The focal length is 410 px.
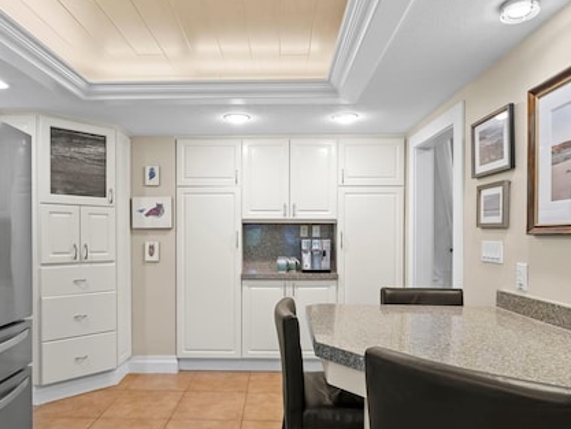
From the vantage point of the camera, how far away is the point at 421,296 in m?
2.18

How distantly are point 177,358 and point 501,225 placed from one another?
2917 mm

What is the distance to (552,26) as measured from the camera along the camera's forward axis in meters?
1.81

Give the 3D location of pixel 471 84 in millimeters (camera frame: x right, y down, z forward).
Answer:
(1101, -765, 2533)

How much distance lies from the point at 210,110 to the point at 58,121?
3.96 ft

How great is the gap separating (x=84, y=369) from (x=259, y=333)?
149cm

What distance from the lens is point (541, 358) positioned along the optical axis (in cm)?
114

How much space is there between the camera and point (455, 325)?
1.56 meters

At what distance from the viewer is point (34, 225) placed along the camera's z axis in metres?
2.97

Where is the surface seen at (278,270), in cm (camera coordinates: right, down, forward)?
(-7, 54, 386)

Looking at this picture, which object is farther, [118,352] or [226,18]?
[118,352]

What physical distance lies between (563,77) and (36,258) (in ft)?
10.8

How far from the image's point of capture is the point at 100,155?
3377mm

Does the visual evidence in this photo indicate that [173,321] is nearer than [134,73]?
No

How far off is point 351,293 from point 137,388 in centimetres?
202

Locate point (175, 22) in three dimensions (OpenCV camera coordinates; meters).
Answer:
(-0.61, -1.06, 2.31)

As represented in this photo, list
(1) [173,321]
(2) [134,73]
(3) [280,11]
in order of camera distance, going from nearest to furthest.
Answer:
(3) [280,11] → (2) [134,73] → (1) [173,321]

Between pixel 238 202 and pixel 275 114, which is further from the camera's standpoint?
pixel 238 202

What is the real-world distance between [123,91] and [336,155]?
1.89 m

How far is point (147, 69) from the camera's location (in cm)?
290

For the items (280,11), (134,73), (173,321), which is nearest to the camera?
(280,11)

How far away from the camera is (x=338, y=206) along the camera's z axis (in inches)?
149

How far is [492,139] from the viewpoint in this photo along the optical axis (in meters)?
2.22
